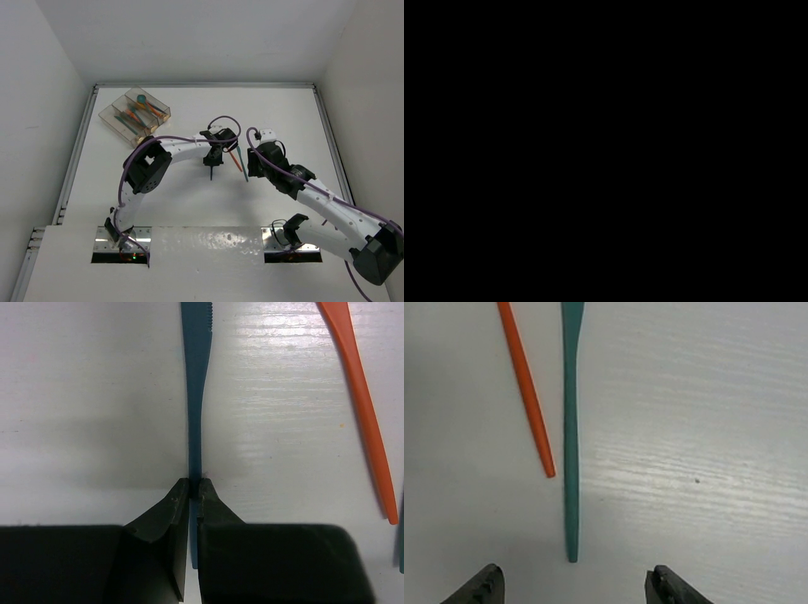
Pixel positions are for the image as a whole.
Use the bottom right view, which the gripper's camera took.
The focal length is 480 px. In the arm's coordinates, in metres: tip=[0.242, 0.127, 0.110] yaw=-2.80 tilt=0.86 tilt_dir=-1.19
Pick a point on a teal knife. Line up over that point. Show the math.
Teal knife: at (570, 400)
Spot straight below the gripper: (582, 549)
Gap right in the picture ≈ -0.006 m
Gap up in the picture ≈ 0.086 m
Picture right, in the arm's axes = (cos(yaw), sin(yaw)) = (cos(-2.80), sin(-2.80)) = (-0.942, -0.335)
Picture up, in the arm's axes = (-sin(yaw), cos(yaw)) = (0.335, -0.942)
Move = gap right · picture right + gap up · picture up = -0.006 · (-0.942, -0.335) + 0.086 · (0.335, -0.942) = (0.034, -0.079) m
Target = tip + move = (0.242, 0.127) + (0.034, -0.079) = (0.276, 0.048) m
Distance to move = √(0.034² + (-0.079)²) = 0.086 m
Lined up to begin with (within 0.02 m)? 0.086 ≥ 0.02, so no
